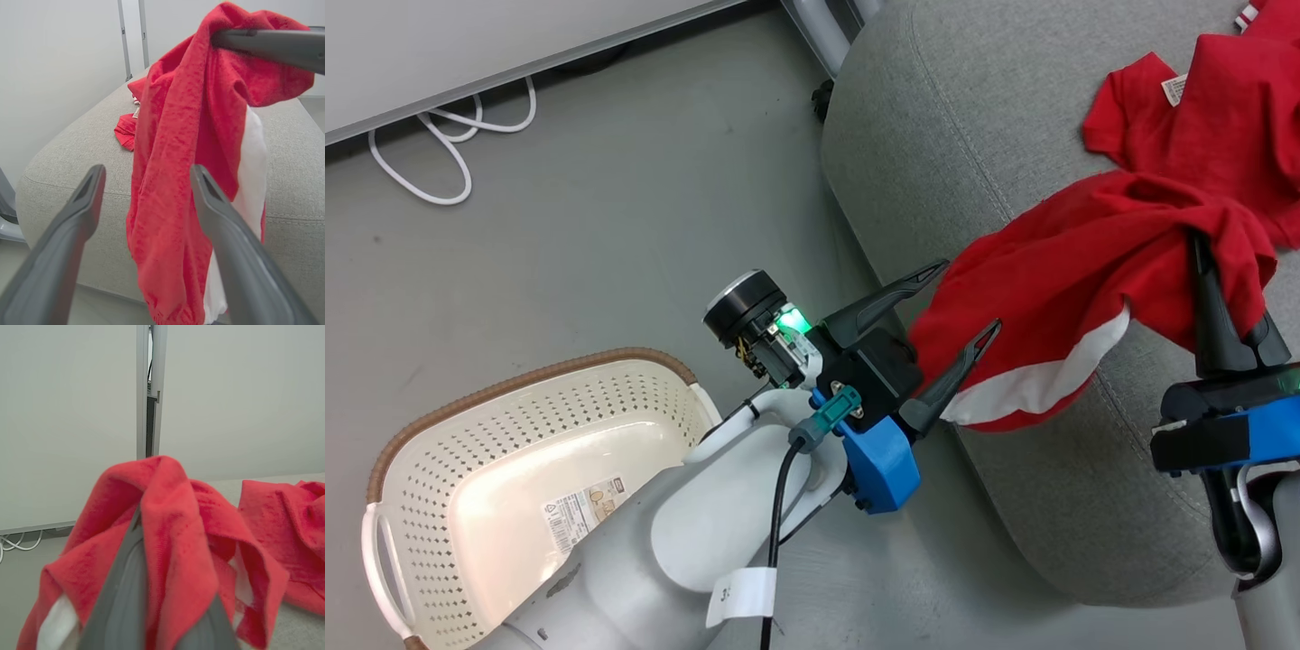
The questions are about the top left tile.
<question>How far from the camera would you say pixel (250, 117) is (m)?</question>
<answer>The depth is 0.133 metres.</answer>
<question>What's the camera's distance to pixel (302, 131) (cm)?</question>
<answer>It's about 36.6 centimetres away.</answer>
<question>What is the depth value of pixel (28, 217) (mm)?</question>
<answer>Somewhere near 360 millimetres.</answer>
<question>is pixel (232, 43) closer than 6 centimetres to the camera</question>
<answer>No</answer>
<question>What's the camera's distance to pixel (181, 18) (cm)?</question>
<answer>It's roughly 113.9 centimetres from the lens.</answer>
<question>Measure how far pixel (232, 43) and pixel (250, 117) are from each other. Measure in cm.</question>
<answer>Looks like 5.5 centimetres.</answer>
